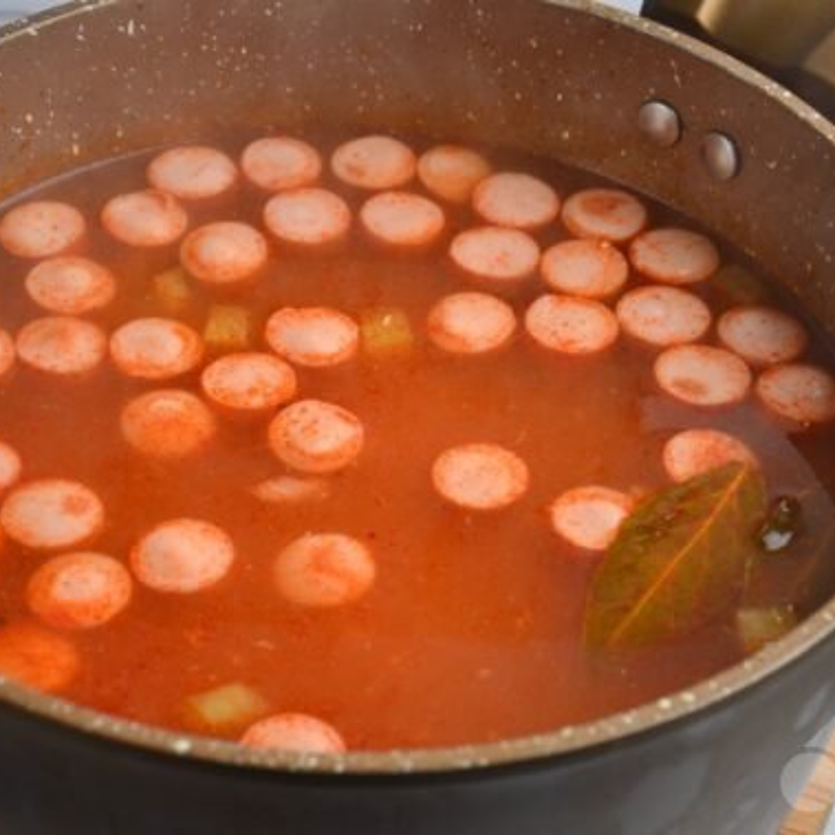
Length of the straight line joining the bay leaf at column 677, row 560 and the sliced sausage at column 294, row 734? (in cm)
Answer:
9.1 cm
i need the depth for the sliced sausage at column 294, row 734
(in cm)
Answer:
52.3 cm
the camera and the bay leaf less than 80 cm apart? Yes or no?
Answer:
yes
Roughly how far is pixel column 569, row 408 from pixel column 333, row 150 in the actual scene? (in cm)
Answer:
10.8 cm
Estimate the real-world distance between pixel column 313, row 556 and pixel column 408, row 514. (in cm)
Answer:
2.6 cm
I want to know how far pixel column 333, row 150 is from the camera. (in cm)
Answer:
67.1 cm
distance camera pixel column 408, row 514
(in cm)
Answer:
57.2 cm
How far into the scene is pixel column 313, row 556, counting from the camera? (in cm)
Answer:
55.7 cm
